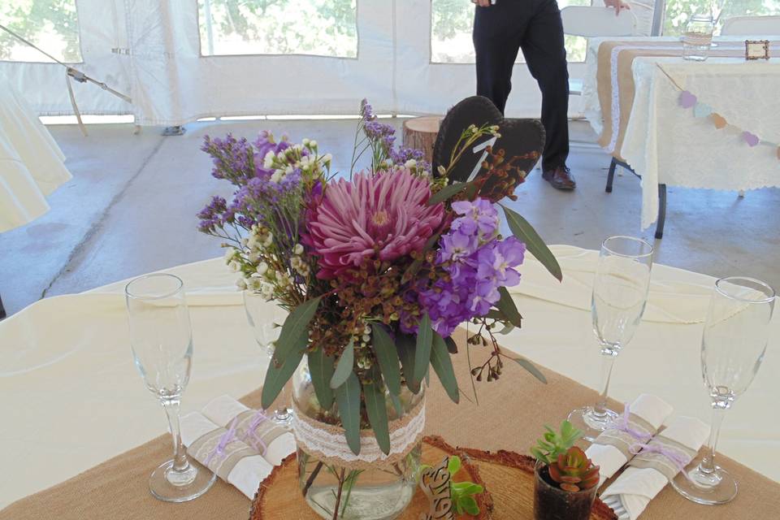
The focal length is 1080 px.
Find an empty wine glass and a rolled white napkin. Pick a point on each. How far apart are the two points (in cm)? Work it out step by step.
Empty wine glass: at (727, 373), depth: about 98.4 cm
Rolled white napkin: at (226, 459), depth: about 100.9 cm
Offset across the image: about 46.7 cm
Depth offset = 100.9 - 98.4 = 2.5 cm
Straight-line distance = sqrt(offset across the image^2 + depth offset^2) = sqrt(46.7^2 + 2.5^2) = 46.8 cm
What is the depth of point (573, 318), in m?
1.251
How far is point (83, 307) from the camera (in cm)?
123.6
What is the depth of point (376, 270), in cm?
83.0
